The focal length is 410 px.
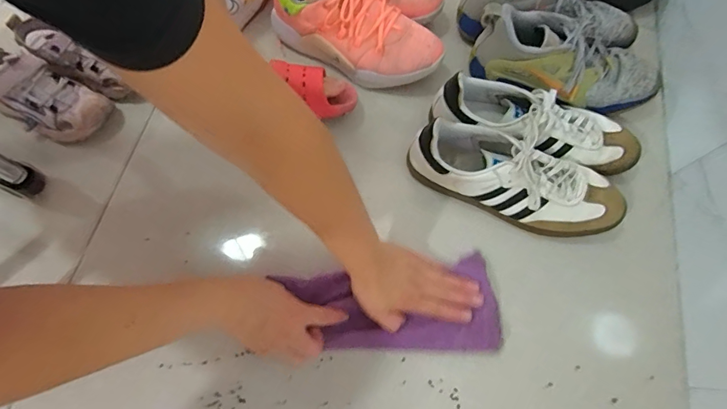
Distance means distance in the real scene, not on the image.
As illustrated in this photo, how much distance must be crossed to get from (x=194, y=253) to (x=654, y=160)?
0.73m

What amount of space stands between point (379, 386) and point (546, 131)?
414 millimetres

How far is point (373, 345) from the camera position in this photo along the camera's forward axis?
1.712 ft

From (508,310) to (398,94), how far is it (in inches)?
14.87

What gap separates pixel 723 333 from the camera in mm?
478

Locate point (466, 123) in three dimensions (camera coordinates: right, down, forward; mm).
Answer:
(147, -115, 581)

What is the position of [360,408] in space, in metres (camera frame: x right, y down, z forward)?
(-0.003, 0.248, 0.496)

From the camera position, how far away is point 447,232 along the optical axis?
1.991 ft

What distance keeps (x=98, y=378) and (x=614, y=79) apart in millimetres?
848

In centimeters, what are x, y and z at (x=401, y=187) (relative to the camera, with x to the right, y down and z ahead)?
(5.9, -2.6, 62.6)

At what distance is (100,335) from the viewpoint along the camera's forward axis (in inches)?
12.63

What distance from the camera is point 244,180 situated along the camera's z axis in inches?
25.26

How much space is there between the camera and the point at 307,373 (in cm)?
51.1

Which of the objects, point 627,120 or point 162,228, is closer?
point 162,228

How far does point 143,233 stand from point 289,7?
40.5 centimetres

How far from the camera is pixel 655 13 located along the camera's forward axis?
0.80 meters

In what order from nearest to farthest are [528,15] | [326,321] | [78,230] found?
1. [326,321]
2. [78,230]
3. [528,15]

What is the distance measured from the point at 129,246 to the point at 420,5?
1.958 feet

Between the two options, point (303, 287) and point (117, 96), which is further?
point (117, 96)

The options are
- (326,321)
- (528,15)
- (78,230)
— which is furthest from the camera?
(528,15)

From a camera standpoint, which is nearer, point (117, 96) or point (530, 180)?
point (530, 180)

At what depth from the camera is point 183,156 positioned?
63.5cm

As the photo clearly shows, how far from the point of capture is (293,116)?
1.018 ft
